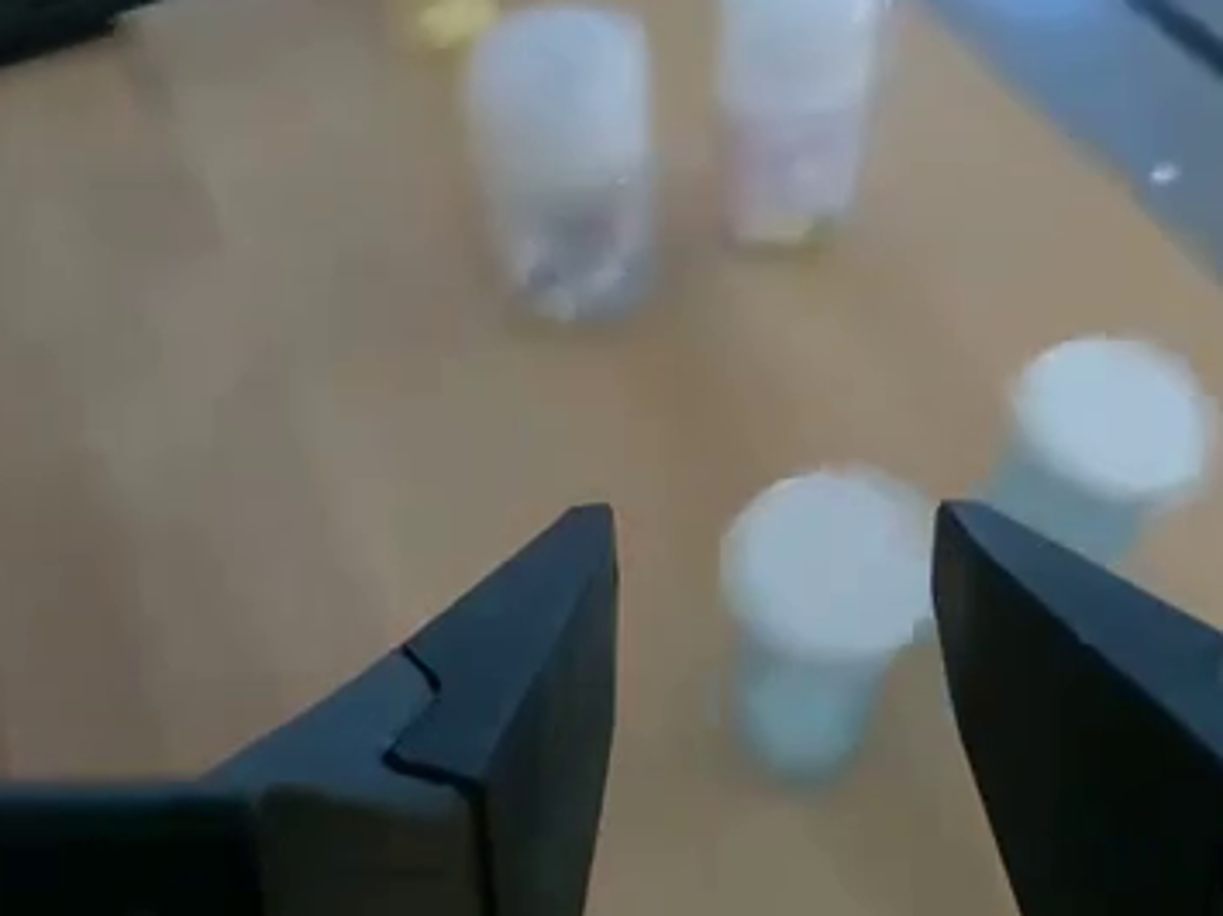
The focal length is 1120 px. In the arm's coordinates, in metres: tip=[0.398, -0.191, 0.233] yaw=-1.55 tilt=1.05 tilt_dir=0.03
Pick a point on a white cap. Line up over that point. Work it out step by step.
White cap: pixel (828, 542)
Going straight down, the gripper lands at: (752, 834)
Error right in the image ≈ 0.007 m
Error up in the image ≈ 0.017 m
Image right, in the arm's axes = (cos(yaw), sin(yaw)) = (cos(-1.55), sin(-1.55)) = (0.021, -1.000)
Image up, in the arm's axes = (-sin(yaw), cos(yaw)) = (1.000, 0.021)
Move = error right × image right + error up × image up = 0.007 × (0.021, -1.000) + 0.017 × (1.000, 0.021) = (0.017, -0.007) m
Target = tip + move = (0.398, -0.191) + (0.017, -0.007) = (0.415, -0.198) m
Distance to move = √(0.017² + (-0.007)²) = 0.018 m
Lined up to begin with (within 0.02 m)? 0.018 < 0.02, so yes
